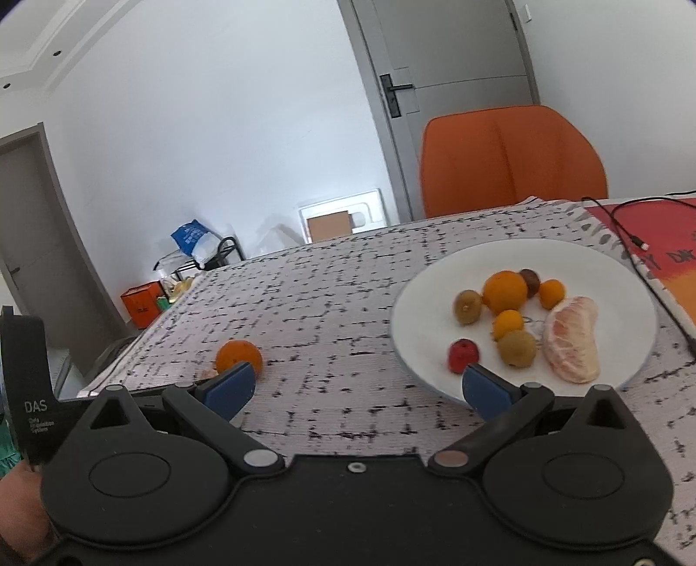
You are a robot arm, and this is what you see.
Prompt: What is the distance between the camera and the point at column 106, row 355 (centimetres)? Reply in plain English.
Response: The camera depth at the point at column 106, row 355 is 206.1 centimeters.

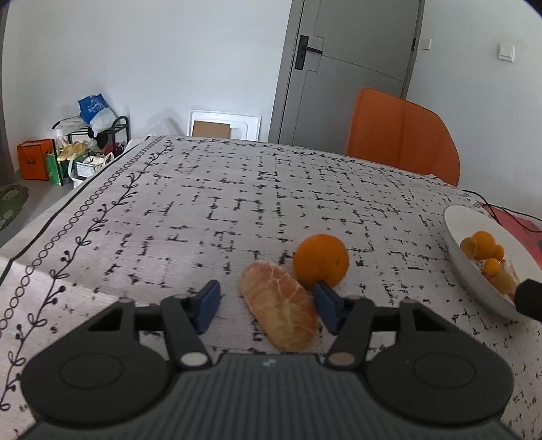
Prompt: What is the distance between the camera and the point at column 60, row 184 (centimetres)? Reply in plain English.
Response: The camera depth at the point at column 60, row 184 is 151.3 centimeters.

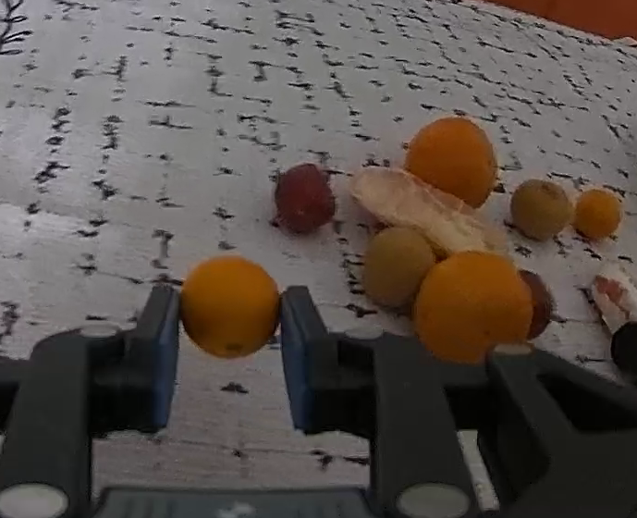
Prompt: What is the distance between the camera and the point at column 516, row 299 (centimetres)? Reply in plain English.
Response: The camera depth at the point at column 516, row 299 is 21.5 centimeters.

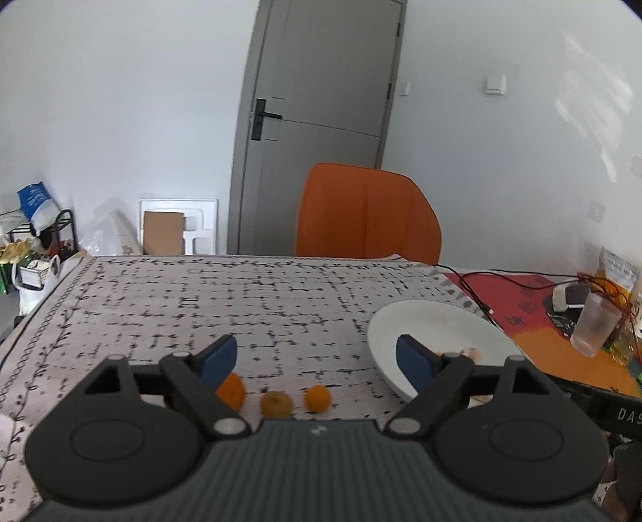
Prompt: What is the distance between the camera and the point at column 99, row 130 (centimetres)? Reply in plain English.
Response: The camera depth at the point at column 99, row 130 is 121.0 centimeters.

